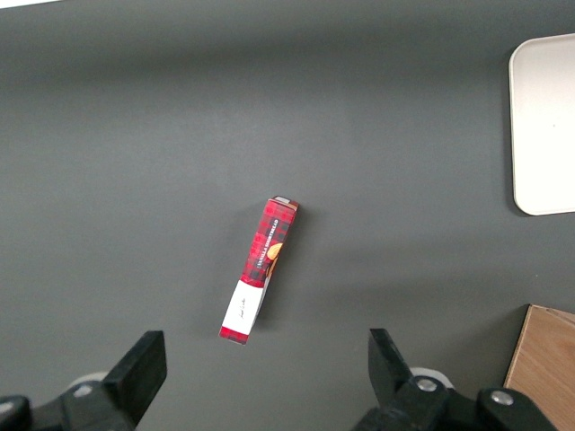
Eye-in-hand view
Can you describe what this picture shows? A slim carton lies on a plain grey surface, with part of a pale tray and a wooden object at the right and black gripper fingers along the bottom edge.
Between the spot at 395,136 and the tray at 543,120, what's the distance? 0.222 m
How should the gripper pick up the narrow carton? Grip it gently across its narrow sides near the middle so it doesn't get crushed.
What's the distance from my viewpoint to the spot at 248,145? 0.548 m
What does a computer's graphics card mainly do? Renders images for display
If I'm looking through this camera, how far away is the tray at 543,120? 0.525 m
